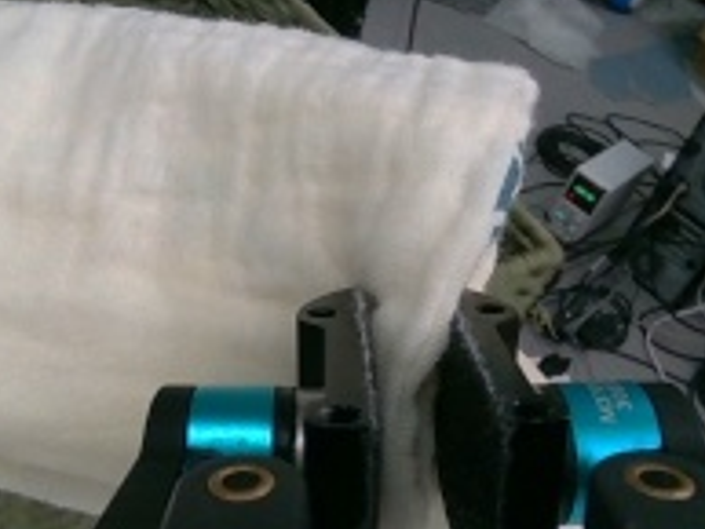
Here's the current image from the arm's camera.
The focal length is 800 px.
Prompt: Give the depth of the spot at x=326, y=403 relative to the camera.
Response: 3.2 inches

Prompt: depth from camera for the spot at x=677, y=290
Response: 60.6 inches

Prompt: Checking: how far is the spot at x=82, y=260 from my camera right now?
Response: 5.0 inches

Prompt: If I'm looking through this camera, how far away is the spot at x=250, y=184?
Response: 4.7 inches

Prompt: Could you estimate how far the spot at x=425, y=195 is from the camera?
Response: 4.1 inches

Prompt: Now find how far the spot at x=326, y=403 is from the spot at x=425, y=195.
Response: 1.4 inches

